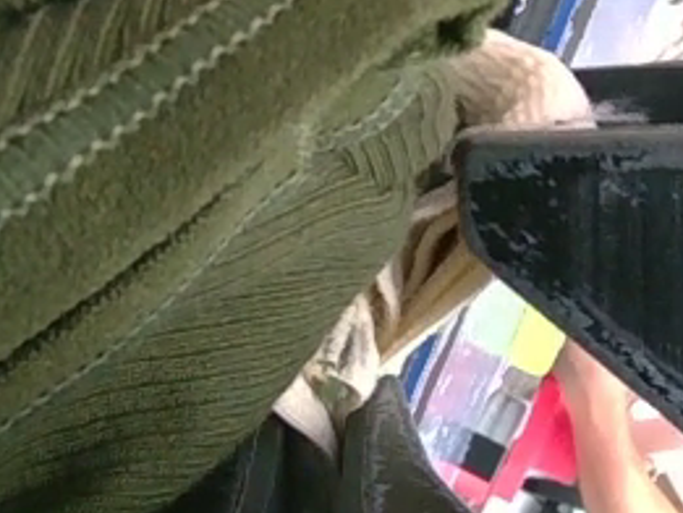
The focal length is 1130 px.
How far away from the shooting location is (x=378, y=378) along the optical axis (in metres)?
0.136

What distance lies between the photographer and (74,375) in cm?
8.0

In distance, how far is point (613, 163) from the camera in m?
0.114

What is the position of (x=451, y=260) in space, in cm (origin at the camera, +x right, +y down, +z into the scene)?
(1.3, 0.0, 13.6)

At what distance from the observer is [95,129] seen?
66 millimetres

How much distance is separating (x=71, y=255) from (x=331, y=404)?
0.203 feet

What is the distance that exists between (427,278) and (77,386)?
6.2 centimetres

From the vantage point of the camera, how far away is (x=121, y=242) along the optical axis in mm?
70

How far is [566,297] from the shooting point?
119mm

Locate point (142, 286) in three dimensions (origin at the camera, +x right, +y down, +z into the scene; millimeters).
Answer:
(-13, 2, 77)

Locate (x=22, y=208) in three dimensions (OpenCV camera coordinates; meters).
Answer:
(-0.017, -0.003, 0.063)

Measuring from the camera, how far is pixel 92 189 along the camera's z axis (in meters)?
0.066

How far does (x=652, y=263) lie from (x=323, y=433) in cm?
3.8

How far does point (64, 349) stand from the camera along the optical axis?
2.89 inches

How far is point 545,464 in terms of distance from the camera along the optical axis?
1106 millimetres
